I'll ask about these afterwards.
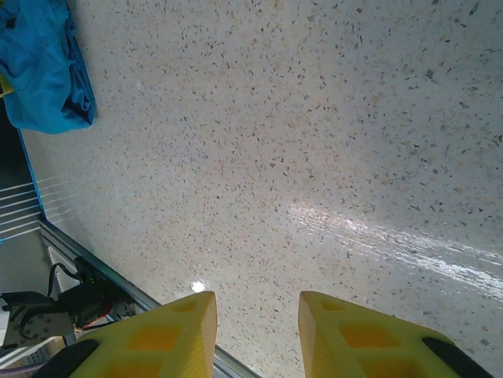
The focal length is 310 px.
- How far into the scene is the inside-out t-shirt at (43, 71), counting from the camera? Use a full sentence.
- Along the camera's viewing axis, the inside-out t-shirt at (43, 71) is 33.9 cm out.
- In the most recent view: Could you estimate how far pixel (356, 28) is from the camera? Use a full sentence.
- Pixel (356, 28) is at a depth of 15.9 cm.
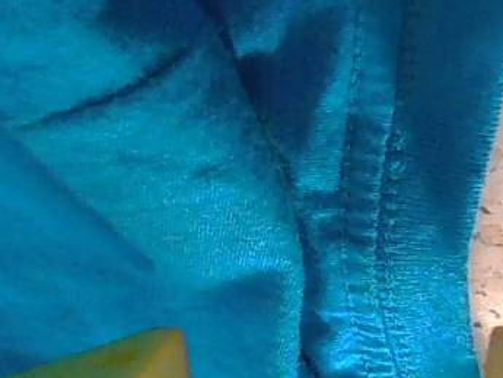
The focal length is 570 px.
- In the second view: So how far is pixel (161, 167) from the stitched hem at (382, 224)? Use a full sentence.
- The segment joining pixel (161, 167) and the stitched hem at (382, 224) has a length of 3.6 cm.
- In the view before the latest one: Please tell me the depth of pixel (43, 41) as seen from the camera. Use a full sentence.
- The distance from the camera to pixel (43, 41) is 32.9 cm.
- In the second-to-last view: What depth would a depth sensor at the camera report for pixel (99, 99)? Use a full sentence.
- The distance from the camera to pixel (99, 99) is 35.8 cm.
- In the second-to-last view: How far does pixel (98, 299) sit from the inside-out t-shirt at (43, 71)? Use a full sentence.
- The inside-out t-shirt at (43, 71) and pixel (98, 299) sit about 36.1 cm from each other.
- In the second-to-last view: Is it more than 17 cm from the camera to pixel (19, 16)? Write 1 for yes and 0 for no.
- 1
